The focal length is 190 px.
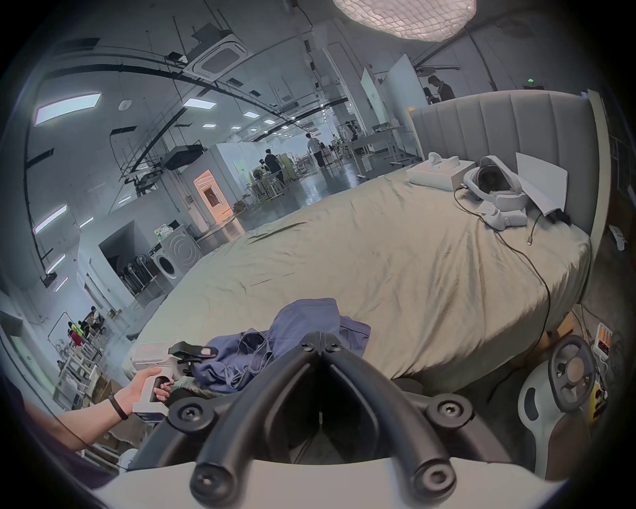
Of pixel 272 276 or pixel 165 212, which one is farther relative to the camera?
pixel 165 212

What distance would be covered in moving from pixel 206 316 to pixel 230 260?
454 millimetres

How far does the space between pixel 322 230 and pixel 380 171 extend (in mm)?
3116

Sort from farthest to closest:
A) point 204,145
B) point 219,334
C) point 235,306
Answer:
point 204,145
point 235,306
point 219,334

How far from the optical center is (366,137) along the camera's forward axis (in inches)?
109.74

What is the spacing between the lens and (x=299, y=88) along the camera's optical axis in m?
5.400

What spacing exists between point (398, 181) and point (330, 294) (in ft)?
2.535

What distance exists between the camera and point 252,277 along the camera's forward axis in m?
0.676

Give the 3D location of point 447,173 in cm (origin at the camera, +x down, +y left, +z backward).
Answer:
(-32.4, -51.3, -59.0)

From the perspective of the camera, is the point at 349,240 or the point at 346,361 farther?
the point at 349,240

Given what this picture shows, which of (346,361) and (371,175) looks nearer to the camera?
(346,361)

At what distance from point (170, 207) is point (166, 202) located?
288mm

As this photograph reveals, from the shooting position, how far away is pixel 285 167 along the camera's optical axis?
6.307 m

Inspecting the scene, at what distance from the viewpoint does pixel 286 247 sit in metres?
0.776

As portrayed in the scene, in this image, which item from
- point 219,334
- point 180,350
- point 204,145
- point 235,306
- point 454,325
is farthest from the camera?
point 204,145

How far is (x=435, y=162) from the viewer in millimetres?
645

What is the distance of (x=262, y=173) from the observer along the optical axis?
627.2 centimetres

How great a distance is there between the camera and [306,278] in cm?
53.5

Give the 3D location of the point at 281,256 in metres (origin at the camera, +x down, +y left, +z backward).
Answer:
(0.006, 0.146, -0.733)

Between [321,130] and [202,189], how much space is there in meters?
5.325

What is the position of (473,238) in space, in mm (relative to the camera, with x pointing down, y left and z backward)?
(-40, -382, -362)

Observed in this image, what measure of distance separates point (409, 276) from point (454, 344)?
7.21 inches

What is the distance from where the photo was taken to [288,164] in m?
6.316
